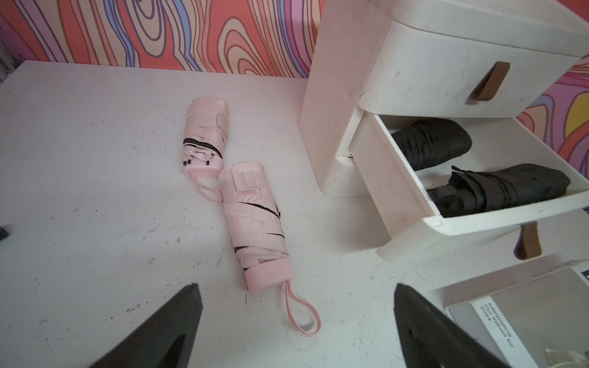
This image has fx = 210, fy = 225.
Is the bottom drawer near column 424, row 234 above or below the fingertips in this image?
above
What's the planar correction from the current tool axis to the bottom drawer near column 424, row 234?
right 0.104 metres, down 0.024 metres
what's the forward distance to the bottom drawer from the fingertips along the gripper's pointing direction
0.068 metres
